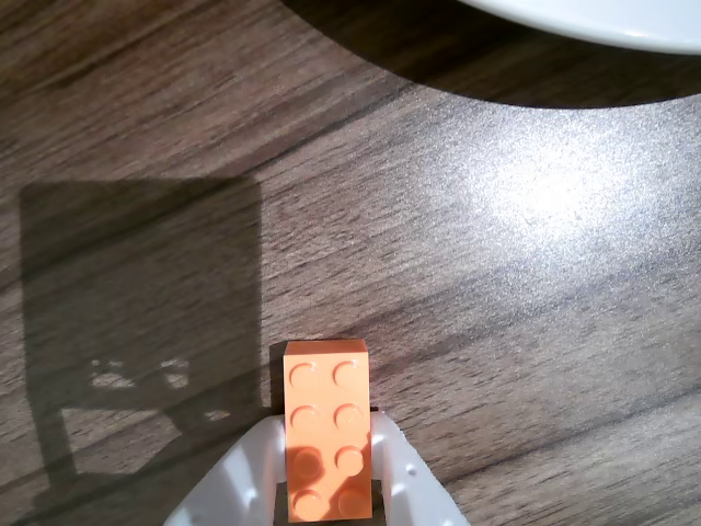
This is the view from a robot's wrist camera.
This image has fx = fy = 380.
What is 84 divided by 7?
84 divided by 7 is 12.
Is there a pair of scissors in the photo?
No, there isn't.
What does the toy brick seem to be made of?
Plastic.
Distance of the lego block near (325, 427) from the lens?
approximately 8.5 cm
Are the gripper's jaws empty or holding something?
Holding something.
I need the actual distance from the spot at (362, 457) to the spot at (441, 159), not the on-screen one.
approximately 7.0 cm
